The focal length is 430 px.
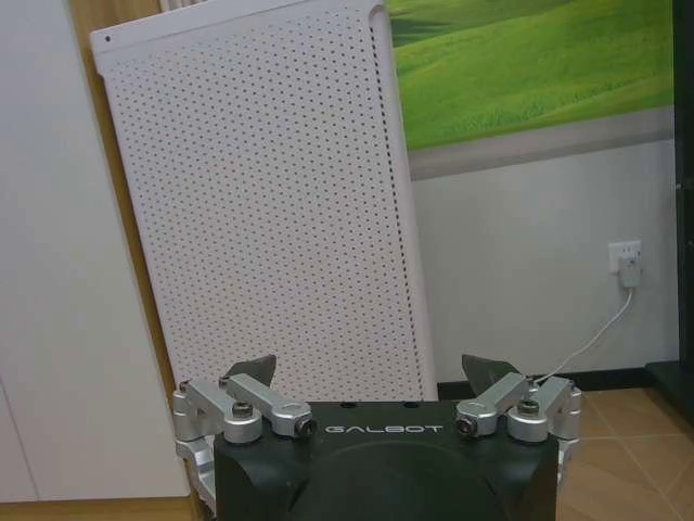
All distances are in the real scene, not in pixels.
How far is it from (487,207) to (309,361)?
688 millimetres

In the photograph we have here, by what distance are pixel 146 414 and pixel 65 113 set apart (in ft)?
2.079

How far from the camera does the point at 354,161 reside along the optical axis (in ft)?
2.497

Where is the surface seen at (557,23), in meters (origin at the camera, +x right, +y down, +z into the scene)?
(0.541, -0.626, 1.087)

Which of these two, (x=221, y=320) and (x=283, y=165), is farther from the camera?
(x=221, y=320)

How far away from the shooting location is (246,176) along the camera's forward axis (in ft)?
2.616

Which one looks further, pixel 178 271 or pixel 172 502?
pixel 172 502

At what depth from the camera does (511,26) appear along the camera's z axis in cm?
110.5

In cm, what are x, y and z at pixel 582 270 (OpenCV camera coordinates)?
(66.4, 1.0, 120.0)

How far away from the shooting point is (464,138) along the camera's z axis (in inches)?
46.42

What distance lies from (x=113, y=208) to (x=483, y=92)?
952mm

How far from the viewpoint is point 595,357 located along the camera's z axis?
48.92 inches

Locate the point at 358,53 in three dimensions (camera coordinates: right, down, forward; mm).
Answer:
(19, -363, 725)

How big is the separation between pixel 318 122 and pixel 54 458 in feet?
3.173

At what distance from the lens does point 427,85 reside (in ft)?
3.824

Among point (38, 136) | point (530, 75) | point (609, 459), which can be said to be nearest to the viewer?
point (38, 136)

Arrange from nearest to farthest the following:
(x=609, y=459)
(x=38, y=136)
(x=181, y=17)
(x=181, y=17), (x=38, y=136), (x=609, y=459)

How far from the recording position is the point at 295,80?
0.749 meters

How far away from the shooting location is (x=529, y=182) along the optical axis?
3.858 feet

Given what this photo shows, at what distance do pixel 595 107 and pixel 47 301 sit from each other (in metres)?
1.396

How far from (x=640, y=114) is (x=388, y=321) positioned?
0.894 meters

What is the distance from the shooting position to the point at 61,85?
2.652 ft

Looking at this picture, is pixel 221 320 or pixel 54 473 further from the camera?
pixel 54 473
